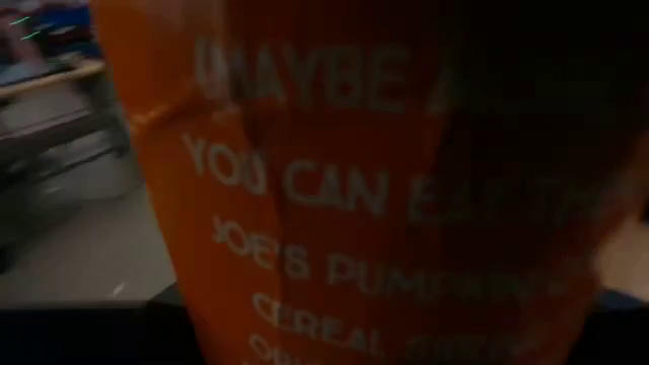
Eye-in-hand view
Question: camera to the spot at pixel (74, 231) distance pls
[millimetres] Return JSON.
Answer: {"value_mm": 2003}

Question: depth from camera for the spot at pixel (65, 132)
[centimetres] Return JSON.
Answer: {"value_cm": 198.9}

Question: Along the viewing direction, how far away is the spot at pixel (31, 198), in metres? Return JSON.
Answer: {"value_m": 2.369}

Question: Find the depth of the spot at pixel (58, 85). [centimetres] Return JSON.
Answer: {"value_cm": 188.0}

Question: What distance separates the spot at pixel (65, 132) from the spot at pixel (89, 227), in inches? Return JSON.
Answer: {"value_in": 23.7}

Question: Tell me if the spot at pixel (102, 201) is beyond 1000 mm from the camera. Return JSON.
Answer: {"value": true}

